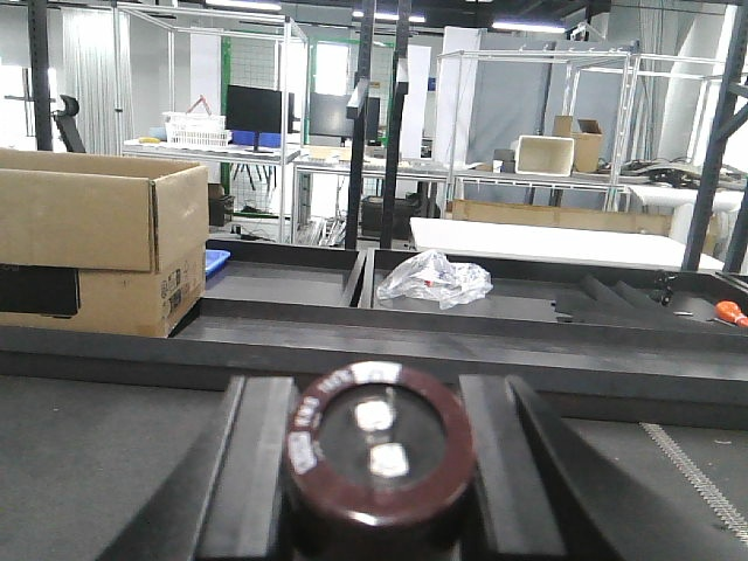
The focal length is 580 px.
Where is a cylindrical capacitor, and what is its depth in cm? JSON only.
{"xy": [380, 456], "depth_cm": 8.3}
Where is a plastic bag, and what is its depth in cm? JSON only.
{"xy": [427, 277], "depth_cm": 161.4}
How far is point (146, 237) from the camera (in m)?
0.822
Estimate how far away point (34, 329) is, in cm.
81.8
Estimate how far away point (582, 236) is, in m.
2.378
